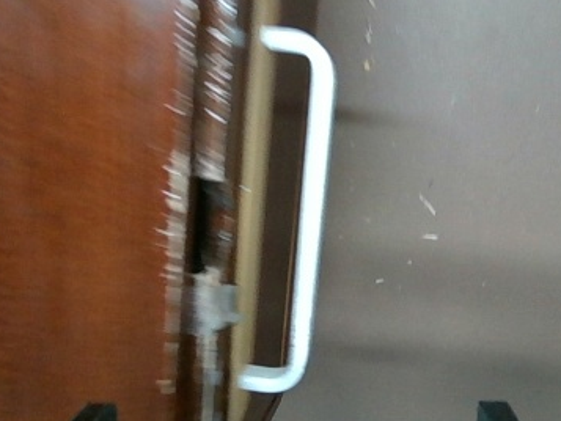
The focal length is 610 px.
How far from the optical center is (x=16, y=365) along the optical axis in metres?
0.258

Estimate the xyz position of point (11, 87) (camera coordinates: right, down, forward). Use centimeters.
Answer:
(-10.0, -4.7, 23.6)

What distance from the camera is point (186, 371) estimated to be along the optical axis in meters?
0.248

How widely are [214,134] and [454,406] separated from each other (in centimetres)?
30.1

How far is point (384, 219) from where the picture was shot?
420 mm

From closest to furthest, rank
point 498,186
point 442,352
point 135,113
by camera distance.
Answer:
1. point 135,113
2. point 498,186
3. point 442,352

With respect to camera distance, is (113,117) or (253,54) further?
(253,54)

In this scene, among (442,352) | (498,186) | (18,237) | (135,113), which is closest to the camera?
(135,113)

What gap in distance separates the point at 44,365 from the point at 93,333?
0.027 metres

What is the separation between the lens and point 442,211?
1.342 feet

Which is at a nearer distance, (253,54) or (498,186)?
(253,54)

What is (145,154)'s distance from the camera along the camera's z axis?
0.227m

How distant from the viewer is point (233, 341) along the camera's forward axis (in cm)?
26.7

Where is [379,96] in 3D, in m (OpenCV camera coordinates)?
(0.067, -0.077, 0.406)

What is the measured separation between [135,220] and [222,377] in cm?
8.0

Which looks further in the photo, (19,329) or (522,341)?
(522,341)

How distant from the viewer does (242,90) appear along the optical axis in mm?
249

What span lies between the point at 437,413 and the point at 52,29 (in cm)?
35.7

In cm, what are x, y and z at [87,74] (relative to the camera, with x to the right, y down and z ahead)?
(-7.0, -5.0, 22.8)

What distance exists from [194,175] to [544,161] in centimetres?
25.8

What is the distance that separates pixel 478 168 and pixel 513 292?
89mm

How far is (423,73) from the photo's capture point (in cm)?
39.6

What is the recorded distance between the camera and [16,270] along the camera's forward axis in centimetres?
25.0
